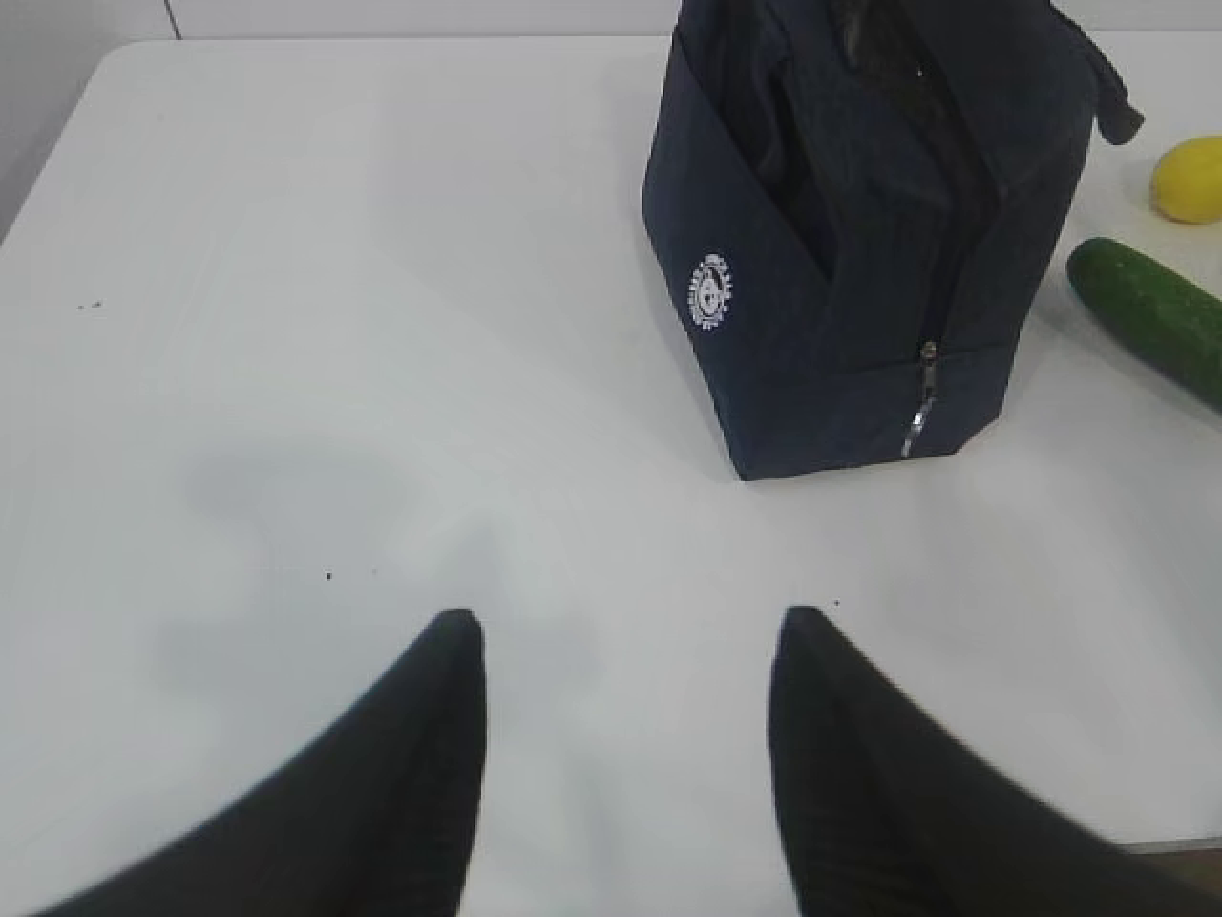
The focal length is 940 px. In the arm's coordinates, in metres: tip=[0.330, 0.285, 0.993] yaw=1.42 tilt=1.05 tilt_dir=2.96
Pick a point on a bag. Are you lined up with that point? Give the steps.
Bag: at (858, 249)
Spot straight below the gripper: below the picture
Error right in the picture: about 0.085 m
Error up in the picture: about 0.199 m
Picture right, in the arm's axes = (cos(yaw), sin(yaw)) = (cos(1.42), sin(1.42)) = (0.150, 0.989)
Picture up, in the arm's axes = (-sin(yaw), cos(yaw)) = (-0.989, 0.150)
Move = error right * picture right + error up * picture up = 0.085 * (0.150, 0.989) + 0.199 * (-0.989, 0.150) = (-0.184, 0.114) m
New position = tip + move = (0.330, 0.285) + (-0.184, 0.114) = (0.146, 0.399) m
Distance to move = sqrt((-0.184)^2 + 0.114^2) = 0.216 m
Lined up (within 0.02 m)? 0.216 >= 0.02, so no
